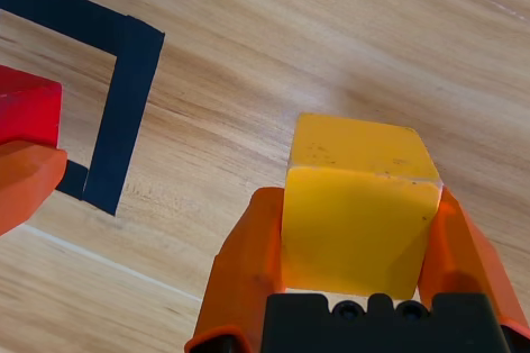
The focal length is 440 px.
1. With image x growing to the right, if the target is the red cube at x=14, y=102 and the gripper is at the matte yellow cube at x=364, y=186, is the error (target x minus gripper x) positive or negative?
Negative
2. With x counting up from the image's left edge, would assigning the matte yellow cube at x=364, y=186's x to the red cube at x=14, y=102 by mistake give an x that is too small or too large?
Too large
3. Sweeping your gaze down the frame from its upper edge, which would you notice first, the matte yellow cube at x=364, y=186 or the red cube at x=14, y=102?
The red cube
